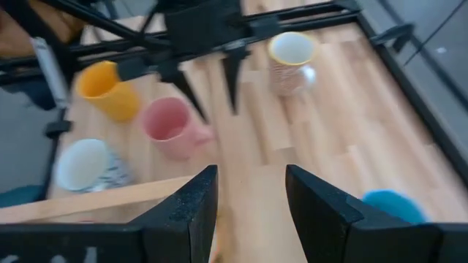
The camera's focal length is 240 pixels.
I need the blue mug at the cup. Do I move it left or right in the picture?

left

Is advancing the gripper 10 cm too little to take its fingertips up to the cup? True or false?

True

